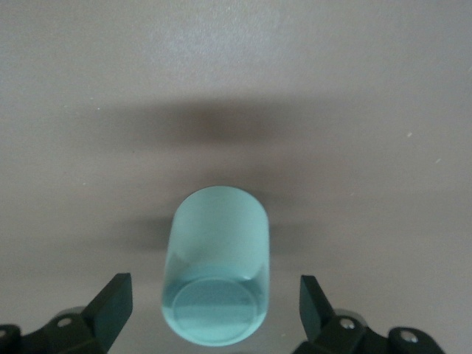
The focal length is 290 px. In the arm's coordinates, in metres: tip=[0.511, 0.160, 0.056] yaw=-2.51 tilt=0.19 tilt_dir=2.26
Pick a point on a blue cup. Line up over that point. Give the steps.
Blue cup: pixel (215, 294)
Going straight down, the gripper lands at: (219, 282)
Gap right in the picture: about 0.000 m
Gap up in the picture: about 0.009 m (as if seen from straight overhead; perspective puts the point's pixel below the landing spot)
Picture right, in the arm's axes = (cos(yaw), sin(yaw)) = (cos(-2.51), sin(-2.51)) = (-0.807, -0.590)
Picture up, in the arm's axes = (-sin(yaw), cos(yaw)) = (0.590, -0.807)
Move = gap right * picture right + gap up * picture up = 0.000 * (-0.807, -0.590) + 0.009 * (0.590, -0.807) = (0.005, -0.007) m
Goal = tip + move = (0.511, 0.160) + (0.005, -0.007) = (0.516, 0.153) m
Length of the move = sqrt(0.005^2 + (-0.007)^2) = 0.009 m
Lined up before moving (within 0.02 m)? 0.009 < 0.02, so yes
